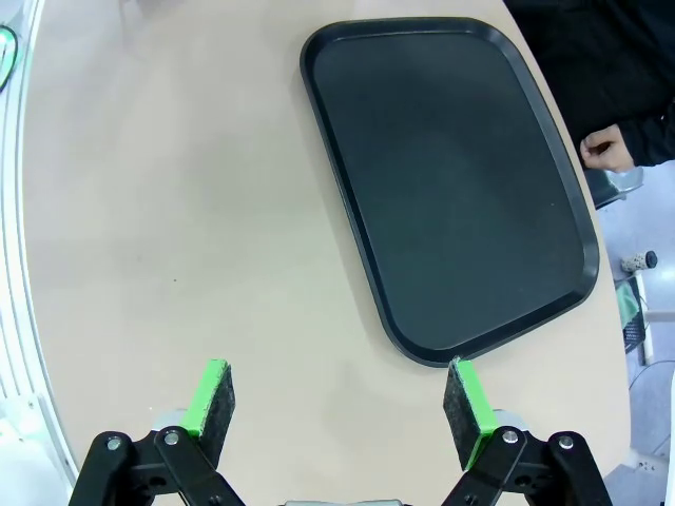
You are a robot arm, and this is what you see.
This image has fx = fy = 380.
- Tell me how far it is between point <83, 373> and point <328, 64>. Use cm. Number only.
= 36.5
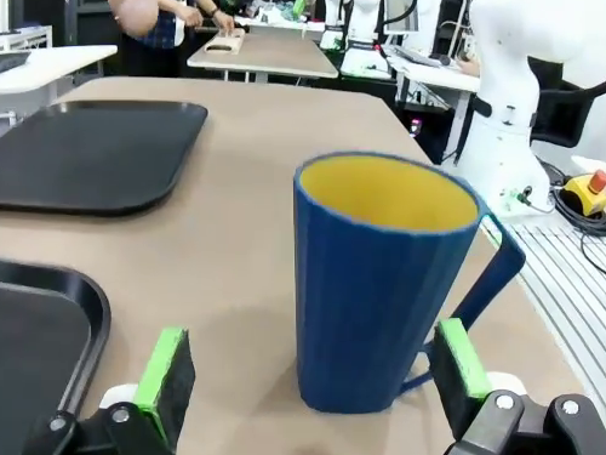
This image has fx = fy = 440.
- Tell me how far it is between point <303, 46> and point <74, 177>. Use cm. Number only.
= 212.4
